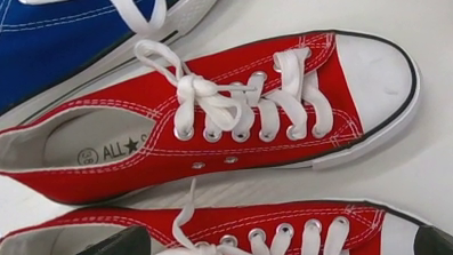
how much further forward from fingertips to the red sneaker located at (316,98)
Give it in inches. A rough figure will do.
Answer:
5 in
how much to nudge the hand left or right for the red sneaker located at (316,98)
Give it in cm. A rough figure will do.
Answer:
right: 2 cm
